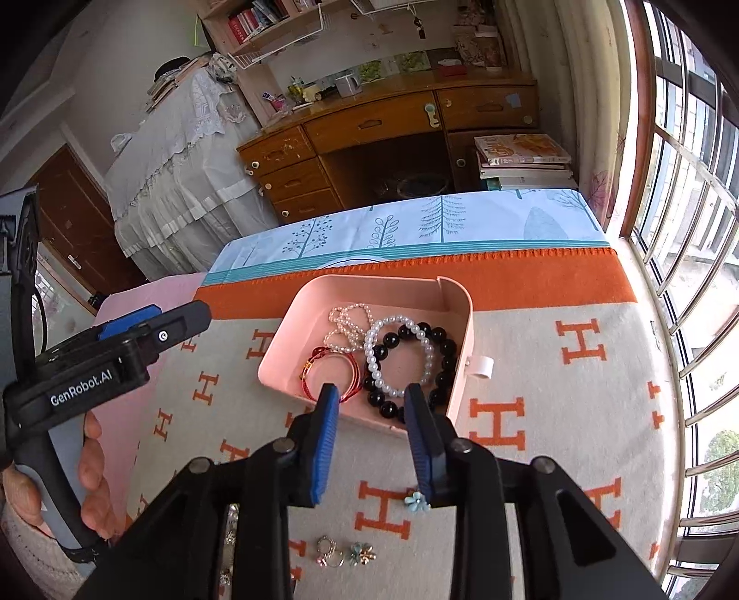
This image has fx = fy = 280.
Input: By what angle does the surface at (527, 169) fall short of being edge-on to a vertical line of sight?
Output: around 7 deg
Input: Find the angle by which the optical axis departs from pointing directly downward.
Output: around 43 deg
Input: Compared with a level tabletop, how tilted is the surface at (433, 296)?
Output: around 87 deg
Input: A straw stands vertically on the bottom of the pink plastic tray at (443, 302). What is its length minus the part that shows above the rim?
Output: around 4.2 centimetres
